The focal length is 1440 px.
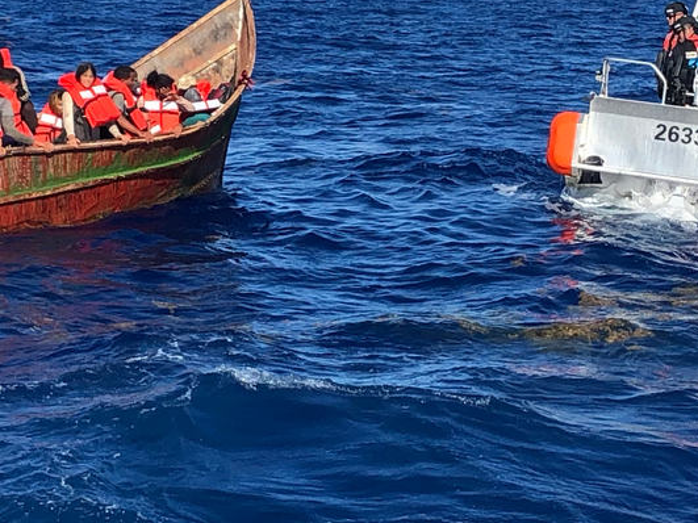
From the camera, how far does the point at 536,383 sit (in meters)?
12.5

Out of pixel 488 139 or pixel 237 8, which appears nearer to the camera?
pixel 237 8

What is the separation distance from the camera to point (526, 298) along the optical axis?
15.6 m

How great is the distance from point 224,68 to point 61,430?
14.0 m

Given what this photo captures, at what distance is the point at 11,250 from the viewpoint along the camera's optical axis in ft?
57.5

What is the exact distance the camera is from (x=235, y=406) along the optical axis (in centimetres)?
1160

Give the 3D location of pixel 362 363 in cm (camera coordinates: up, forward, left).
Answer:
(-92, 1320, -11)

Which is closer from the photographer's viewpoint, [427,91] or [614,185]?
[614,185]

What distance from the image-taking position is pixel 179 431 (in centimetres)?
1103

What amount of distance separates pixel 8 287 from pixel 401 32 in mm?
52767

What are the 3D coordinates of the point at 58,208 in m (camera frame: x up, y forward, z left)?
(0.69, 18.65, 3.80)

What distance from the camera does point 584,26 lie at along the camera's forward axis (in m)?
75.3

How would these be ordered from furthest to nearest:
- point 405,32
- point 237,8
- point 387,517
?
point 405,32 > point 237,8 > point 387,517

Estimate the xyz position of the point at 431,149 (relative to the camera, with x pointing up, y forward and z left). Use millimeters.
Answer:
(2154, 27469, -1578)

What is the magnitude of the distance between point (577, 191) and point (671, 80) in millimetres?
2512

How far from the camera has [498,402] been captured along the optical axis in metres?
11.8

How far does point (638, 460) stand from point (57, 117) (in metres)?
11.1

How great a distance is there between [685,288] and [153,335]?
5.97 metres

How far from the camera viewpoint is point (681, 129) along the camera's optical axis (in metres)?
18.5

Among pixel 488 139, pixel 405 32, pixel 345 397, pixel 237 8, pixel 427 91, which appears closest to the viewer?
pixel 345 397

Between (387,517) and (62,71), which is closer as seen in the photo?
(387,517)

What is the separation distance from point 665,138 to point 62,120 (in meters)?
8.00

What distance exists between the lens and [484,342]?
45.6 ft
